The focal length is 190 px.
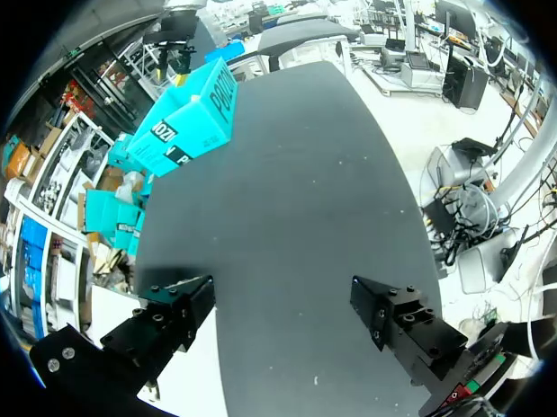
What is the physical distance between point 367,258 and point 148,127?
0.719 metres

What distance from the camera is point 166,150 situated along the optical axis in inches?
17.69

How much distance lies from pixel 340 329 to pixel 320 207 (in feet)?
0.657

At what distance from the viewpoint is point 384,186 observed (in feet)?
0.969

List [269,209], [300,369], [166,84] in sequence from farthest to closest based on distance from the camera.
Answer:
1. [166,84]
2. [269,209]
3. [300,369]

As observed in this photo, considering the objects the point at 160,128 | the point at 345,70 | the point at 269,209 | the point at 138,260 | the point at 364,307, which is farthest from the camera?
the point at 345,70

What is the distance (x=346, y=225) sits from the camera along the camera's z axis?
11.42 inches

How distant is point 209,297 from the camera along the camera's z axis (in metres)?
0.093

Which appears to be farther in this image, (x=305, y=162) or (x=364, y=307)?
(x=305, y=162)

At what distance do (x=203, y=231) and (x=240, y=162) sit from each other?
177 millimetres

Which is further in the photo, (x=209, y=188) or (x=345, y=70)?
(x=345, y=70)

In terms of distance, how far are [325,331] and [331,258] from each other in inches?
4.45

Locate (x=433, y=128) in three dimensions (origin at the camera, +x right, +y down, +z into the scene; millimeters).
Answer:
(1287, -688, 1090)

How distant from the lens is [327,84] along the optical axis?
1.590ft

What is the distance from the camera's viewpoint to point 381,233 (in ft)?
0.870

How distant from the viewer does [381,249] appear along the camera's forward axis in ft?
0.838

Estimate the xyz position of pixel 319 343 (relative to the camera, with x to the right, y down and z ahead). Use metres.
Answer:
(0.060, 0.197, 0.222)

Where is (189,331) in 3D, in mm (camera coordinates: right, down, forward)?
(-41, 56, 67)

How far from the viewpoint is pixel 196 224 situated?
39.2 cm

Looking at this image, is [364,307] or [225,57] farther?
[225,57]

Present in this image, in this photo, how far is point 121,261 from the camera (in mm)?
1174

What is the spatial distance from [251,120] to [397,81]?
186.7 centimetres

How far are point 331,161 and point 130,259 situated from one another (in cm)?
181.1
